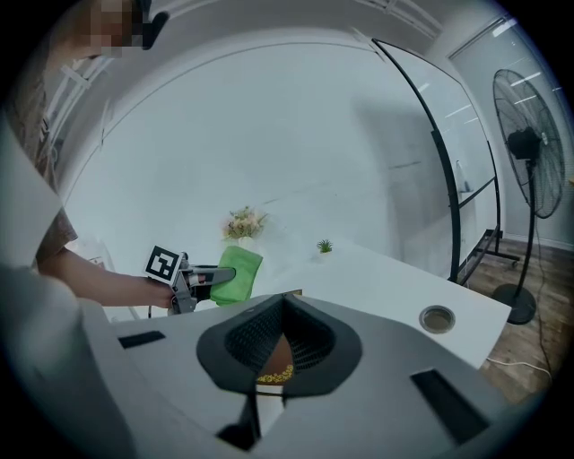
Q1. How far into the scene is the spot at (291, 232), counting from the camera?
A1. 60.1 centimetres

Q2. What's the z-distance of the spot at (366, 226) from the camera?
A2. 62.2 centimetres

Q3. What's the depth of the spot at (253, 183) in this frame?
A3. 57.2 centimetres

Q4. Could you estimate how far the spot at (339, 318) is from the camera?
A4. 6.4 centimetres

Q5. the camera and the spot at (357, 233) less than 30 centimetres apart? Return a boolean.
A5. False

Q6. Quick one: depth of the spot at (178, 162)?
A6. 53.7 centimetres

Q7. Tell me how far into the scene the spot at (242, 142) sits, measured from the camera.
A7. 55.3 centimetres

